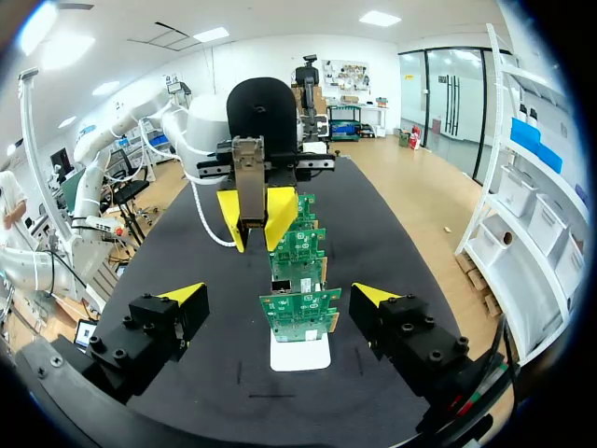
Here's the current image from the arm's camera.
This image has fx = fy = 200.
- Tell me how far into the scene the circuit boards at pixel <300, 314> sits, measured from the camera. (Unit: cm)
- 16.3 cm.
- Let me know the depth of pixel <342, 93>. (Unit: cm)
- 324.4 cm.
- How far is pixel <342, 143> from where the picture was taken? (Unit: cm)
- 339.4 cm.
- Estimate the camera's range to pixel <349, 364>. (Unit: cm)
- 19.7 cm.
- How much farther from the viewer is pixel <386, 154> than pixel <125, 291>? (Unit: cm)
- 255.0 cm.
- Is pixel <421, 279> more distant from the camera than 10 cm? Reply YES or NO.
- YES.
